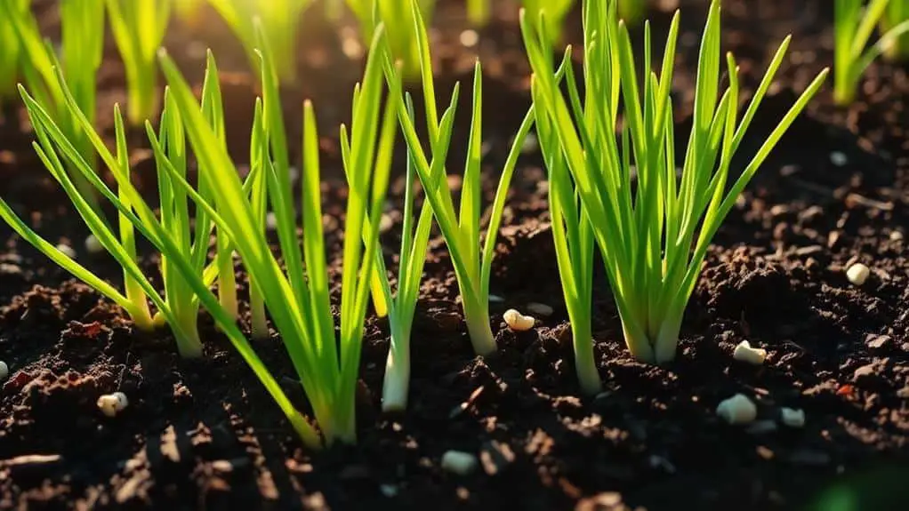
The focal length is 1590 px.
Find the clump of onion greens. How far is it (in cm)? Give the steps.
Pixel: (294, 283)
Edges: (265, 51), (331, 443)
Size in pixels = sqrt((331 - 265)^2 + (443 - 51)^2) = 398 px
Actual size: about 18.0 cm
Distance from the camera = focal length * actual size / size in pixels = 1590 * 18.0 / 398 = 71.9 cm
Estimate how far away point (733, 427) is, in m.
0.76
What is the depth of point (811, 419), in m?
0.78
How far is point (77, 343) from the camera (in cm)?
88.1
